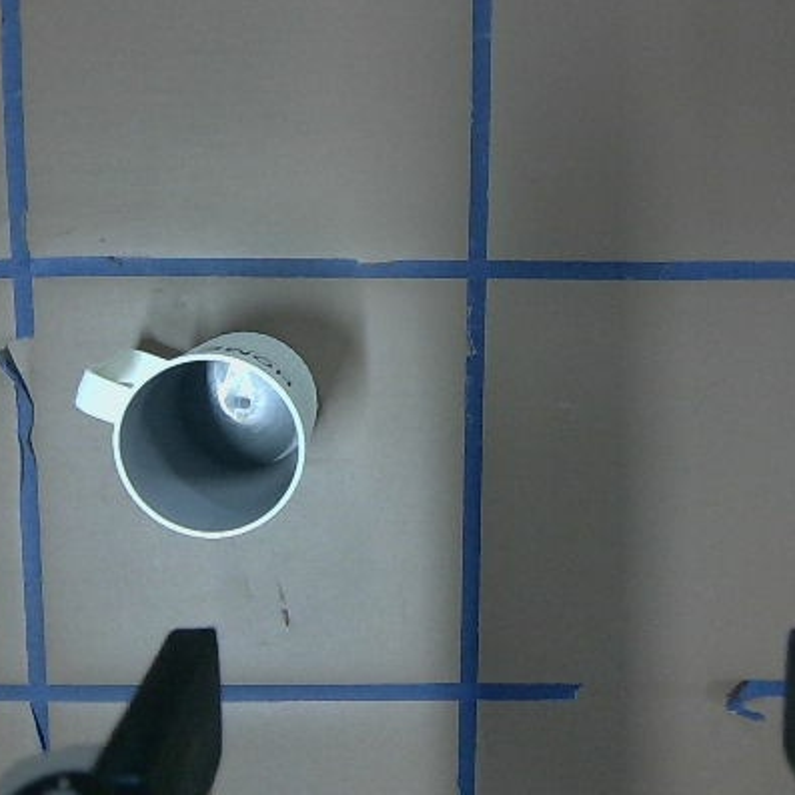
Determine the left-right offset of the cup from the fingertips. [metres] left 0.128 m
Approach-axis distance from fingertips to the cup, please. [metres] 0.342 m
